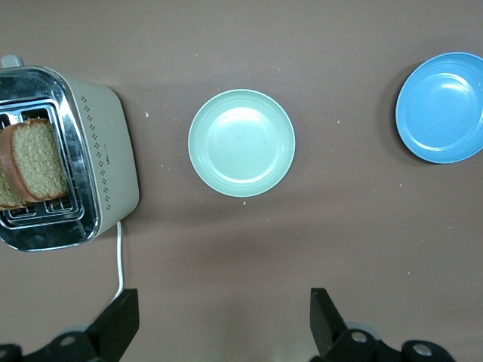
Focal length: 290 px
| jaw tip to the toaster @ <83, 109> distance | 362 mm |
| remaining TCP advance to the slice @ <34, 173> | 210 mm |
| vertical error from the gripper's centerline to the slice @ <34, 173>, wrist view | up 58 mm |
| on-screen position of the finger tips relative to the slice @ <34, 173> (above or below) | below |
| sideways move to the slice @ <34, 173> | left 257 mm |
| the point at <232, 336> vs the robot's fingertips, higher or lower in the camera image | lower |
